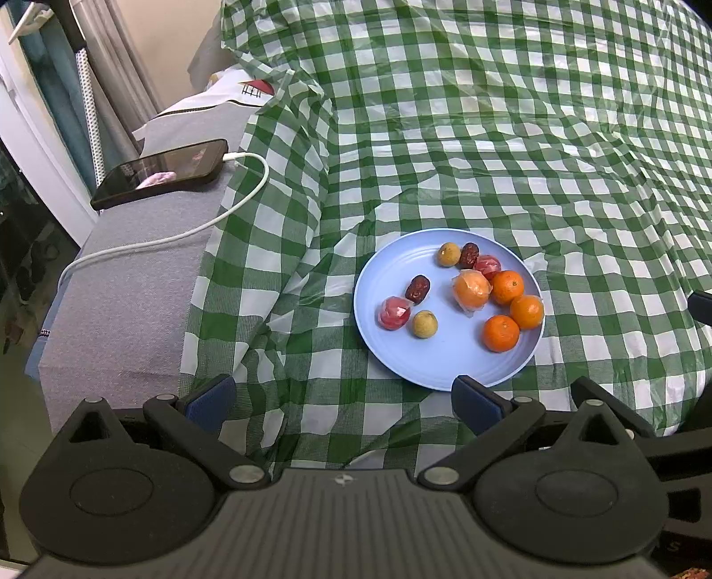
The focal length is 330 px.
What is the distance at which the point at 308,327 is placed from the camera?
0.350m

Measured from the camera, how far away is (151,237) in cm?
24.9

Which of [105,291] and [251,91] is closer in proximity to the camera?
[105,291]

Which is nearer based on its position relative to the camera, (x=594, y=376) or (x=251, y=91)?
(x=594, y=376)

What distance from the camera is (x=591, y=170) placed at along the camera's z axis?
1.413 ft

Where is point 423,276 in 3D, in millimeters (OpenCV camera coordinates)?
(82, -21, 345)

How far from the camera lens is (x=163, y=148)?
356 millimetres

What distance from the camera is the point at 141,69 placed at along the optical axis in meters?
0.645

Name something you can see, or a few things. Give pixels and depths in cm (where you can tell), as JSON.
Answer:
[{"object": "white charging cable", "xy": [187, 233]}, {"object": "black phone", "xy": [163, 173], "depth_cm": 28.7}, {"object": "plastic-wrapped orange", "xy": [471, 290], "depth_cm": 30.9}, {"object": "green checked cloth", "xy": [511, 133], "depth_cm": 50.8}, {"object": "light blue plate", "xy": [400, 276], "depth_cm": 36.4}, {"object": "bare grey armrest", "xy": [129, 285], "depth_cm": 22.0}]

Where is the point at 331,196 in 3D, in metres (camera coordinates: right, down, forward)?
(-0.021, -0.149, 0.476)

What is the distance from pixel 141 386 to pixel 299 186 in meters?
0.311

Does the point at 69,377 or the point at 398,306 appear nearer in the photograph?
the point at 69,377

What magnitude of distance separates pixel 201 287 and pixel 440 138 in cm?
49.2

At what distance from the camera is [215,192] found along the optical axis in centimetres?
29.5

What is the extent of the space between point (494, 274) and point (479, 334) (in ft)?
0.223

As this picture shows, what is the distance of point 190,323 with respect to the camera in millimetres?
216

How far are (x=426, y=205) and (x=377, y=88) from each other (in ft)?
0.936

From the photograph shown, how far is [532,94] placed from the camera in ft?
1.593
